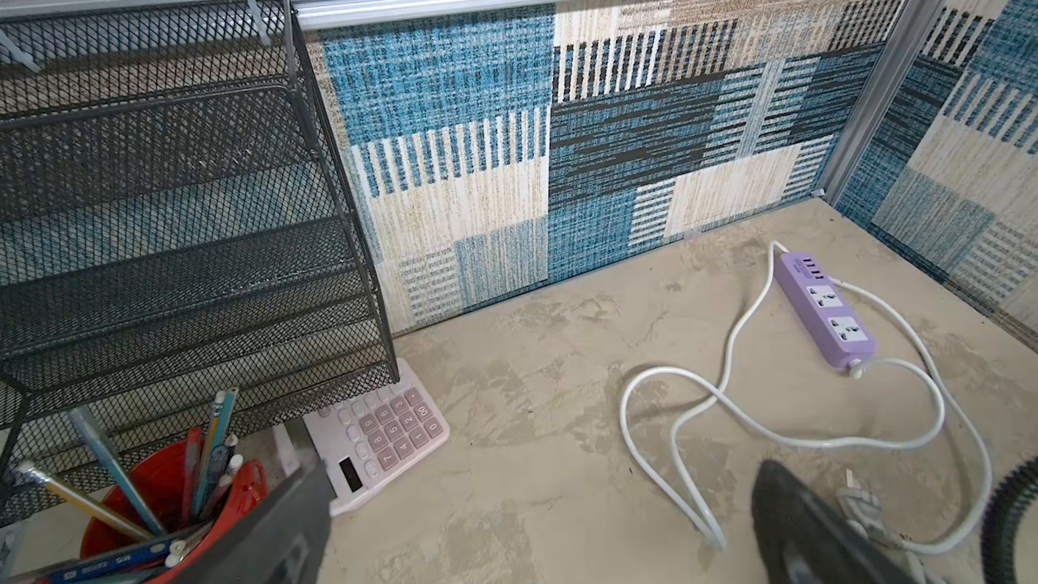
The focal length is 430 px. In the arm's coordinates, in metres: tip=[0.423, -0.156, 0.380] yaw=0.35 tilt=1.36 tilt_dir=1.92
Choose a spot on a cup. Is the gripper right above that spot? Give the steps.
Cup: at (141, 500)
Where the gripper would land: below the picture
Error right in the picture ≈ -0.291 m
Error up in the picture ≈ 0.088 m
Picture right, in the arm's axes = (cos(yaw), sin(yaw)) = (cos(0.35), sin(0.35)) = (0.939, 0.343)
Picture up, in the arm's axes = (-sin(yaw), cos(yaw)) = (-0.343, 0.939)
Move = error right * picture right + error up * picture up = -0.291 * (0.939, 0.343) + 0.088 * (-0.343, 0.939) = (-0.303, -0.017) m
New position = tip + move = (0.423, -0.156) + (-0.303, -0.017) = (0.120, -0.173) m
Distance to move = sqrt((-0.303)^2 + (-0.017)^2) = 0.303 m
Lined up (within 0.02 m)? 0.303 >= 0.02, so no
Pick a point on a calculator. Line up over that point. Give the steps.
Calculator: at (381, 433)
Where the gripper would land: below the picture
Error right in the picture ≈ -0.163 m
Error up in the picture ≈ 0.182 m
Picture right, in the arm's axes = (cos(yaw), sin(yaw)) = (cos(0.35), sin(0.35)) = (0.939, 0.343)
Picture up, in the arm's axes = (-sin(yaw), cos(yaw)) = (-0.343, 0.939)
Move = error right * picture right + error up * picture up = -0.163 * (0.939, 0.343) + 0.182 * (-0.343, 0.939) = (-0.215, 0.115) m
New position = tip + move = (0.423, -0.156) + (-0.215, 0.115) = (0.208, -0.041) m
Distance to move = sqrt((-0.215)^2 + 0.115^2) = 0.244 m
Lined up before the move (within 0.02 m)? 0.244 >= 0.02, so no
